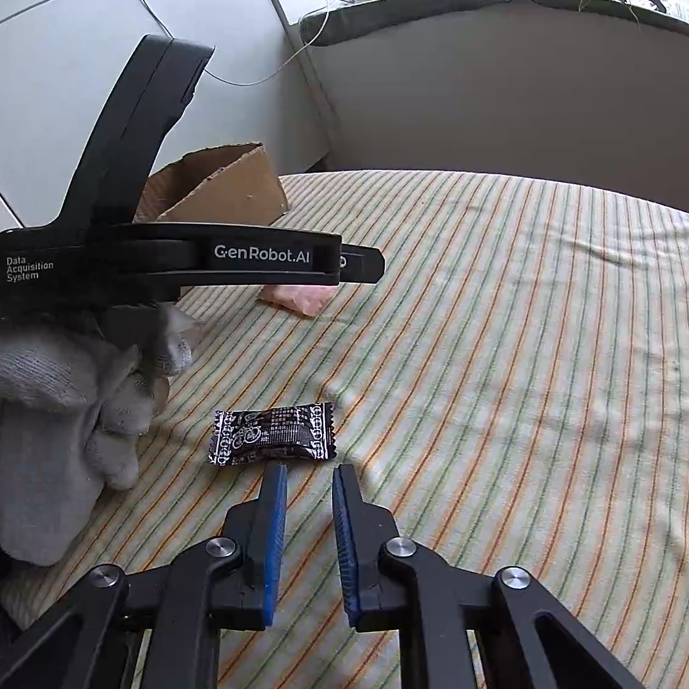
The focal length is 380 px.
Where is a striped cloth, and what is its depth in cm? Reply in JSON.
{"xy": [560, 385], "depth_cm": 13.0}
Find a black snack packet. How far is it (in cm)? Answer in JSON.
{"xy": [288, 432], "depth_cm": 15.2}
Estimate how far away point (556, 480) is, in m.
0.11
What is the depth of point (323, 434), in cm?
15.0
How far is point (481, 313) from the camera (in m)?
0.17
